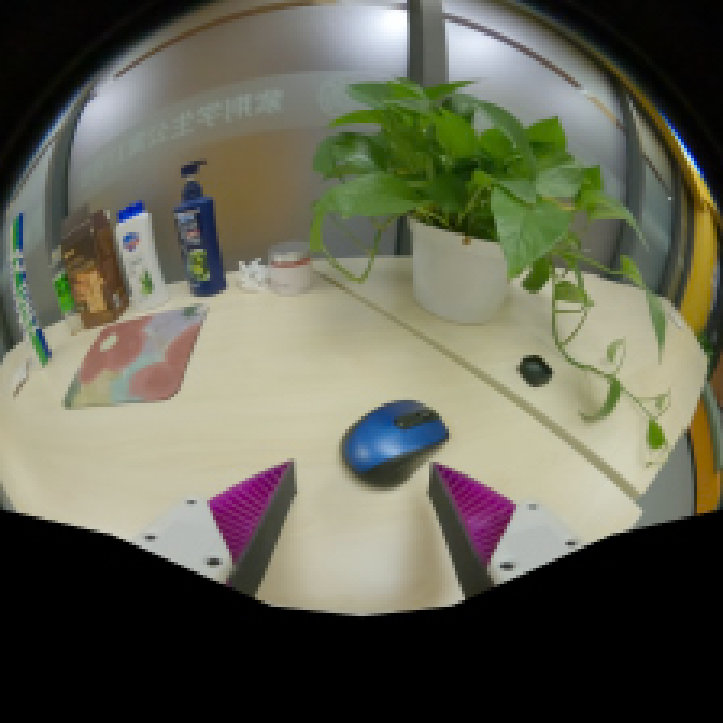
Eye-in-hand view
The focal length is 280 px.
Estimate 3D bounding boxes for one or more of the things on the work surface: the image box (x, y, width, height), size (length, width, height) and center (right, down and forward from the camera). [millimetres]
blue computer mouse: [342, 400, 107, 87]; [79, 51, 39]; [26, 65, 216] mm

